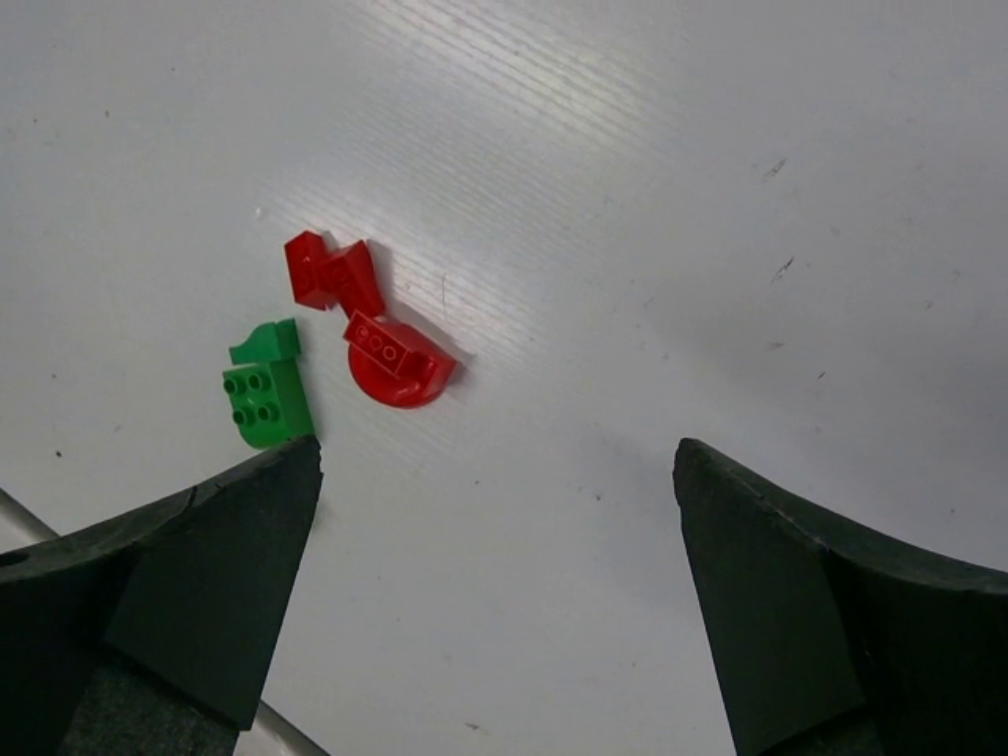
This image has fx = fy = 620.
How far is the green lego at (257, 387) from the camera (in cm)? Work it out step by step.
Physical size ≈ 3.6 cm
Edge pixels: (226, 393), (299, 380)
Size in pixels = √((299 - 226)² + (393 - 380)²) = 74 px
Distance = focal length · physical size / size in pixels = 620 · 3.6 / 74 = 30.2 cm
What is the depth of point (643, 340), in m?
0.255
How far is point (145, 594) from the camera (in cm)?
8.1
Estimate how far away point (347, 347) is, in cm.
30.4
